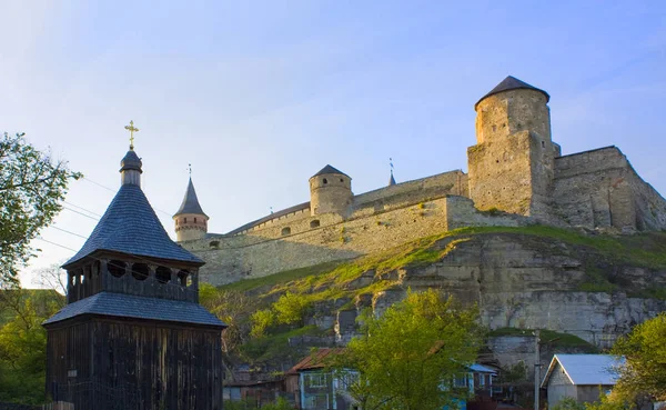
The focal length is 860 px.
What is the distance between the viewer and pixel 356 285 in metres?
61.3

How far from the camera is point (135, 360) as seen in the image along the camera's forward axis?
28234 millimetres

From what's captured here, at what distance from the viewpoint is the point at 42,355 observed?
3906 centimetres

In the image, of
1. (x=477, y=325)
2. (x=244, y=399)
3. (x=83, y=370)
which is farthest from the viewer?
(x=477, y=325)

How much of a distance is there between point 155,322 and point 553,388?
967 inches

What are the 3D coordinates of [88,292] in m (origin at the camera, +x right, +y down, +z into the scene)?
(-8.60, 3.08, 30.11)

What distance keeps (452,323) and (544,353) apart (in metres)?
12.1

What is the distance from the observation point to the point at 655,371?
34.3 meters

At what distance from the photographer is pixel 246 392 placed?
155ft

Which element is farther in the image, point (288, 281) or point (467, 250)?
point (288, 281)

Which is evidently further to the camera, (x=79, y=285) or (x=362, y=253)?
(x=362, y=253)

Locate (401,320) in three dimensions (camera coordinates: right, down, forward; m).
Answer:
(2.88, 4.87, 36.19)

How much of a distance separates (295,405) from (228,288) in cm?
3246

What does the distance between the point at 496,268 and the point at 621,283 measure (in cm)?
825

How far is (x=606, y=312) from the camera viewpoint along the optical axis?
5409 centimetres

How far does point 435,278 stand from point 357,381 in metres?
20.9

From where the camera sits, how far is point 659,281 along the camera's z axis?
57.2 metres

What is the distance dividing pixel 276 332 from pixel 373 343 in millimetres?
25320

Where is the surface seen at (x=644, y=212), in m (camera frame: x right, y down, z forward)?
(24.90, 0.62, 68.56)

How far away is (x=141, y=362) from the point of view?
28.3 meters

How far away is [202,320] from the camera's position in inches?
1185

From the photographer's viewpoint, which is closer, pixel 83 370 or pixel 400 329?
pixel 83 370

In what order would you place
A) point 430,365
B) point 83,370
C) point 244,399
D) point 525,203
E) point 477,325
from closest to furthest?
point 83,370 < point 430,365 < point 244,399 < point 477,325 < point 525,203
